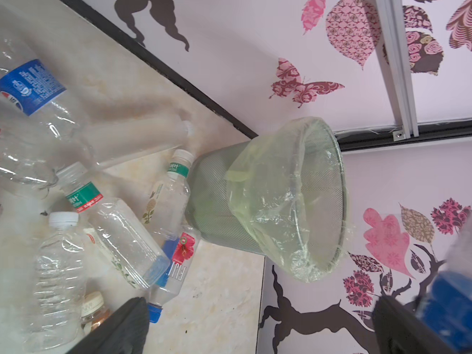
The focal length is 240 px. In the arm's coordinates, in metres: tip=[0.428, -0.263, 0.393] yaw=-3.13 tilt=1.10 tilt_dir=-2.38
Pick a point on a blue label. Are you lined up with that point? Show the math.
Blue label: at (30, 85)
Where the gripper would land if it went straight down: (9, 253)
Error right in the image ≈ -0.020 m, ignoring height (the point only appears right of the landing spot because of the viewpoint)
Error up in the image ≈ 0.183 m
Image right, in the arm's axes = (cos(yaw), sin(yaw)) = (cos(-3.13), sin(-3.13)) = (-1.000, -0.012)
Image up, in the arm's axes = (-sin(yaw), cos(yaw)) = (0.012, -1.000)
Move = error right × image right + error up × image up = -0.020 × (-1.000, -0.012) + 0.183 × (0.012, -1.000) = (0.022, -0.183) m
New position = tip + move = (0.428, -0.263) + (0.022, -0.183) = (0.450, -0.446) m
Length of the move = √(0.022² + (-0.183)²) = 0.184 m
Lined up (within 0.02 m)? 0.184 ≥ 0.02, so no
